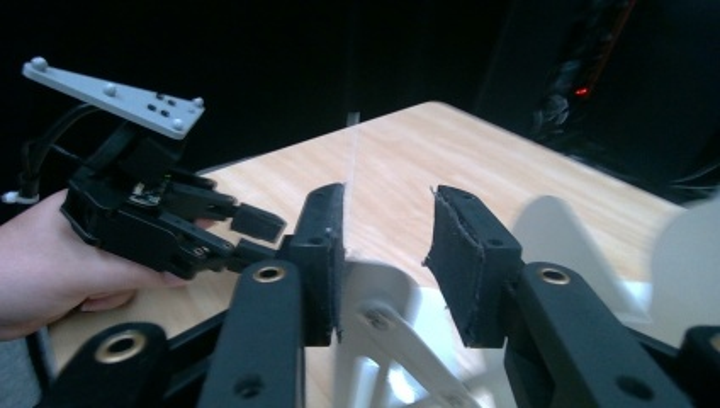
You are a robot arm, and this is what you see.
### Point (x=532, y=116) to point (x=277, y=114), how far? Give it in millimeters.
1040 mm

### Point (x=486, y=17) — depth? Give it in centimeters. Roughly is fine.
126 cm

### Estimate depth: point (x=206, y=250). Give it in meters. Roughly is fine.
0.23 m

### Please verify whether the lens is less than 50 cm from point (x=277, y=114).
no

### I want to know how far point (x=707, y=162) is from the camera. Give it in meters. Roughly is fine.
1.43 m

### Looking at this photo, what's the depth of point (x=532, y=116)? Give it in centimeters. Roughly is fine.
154 cm

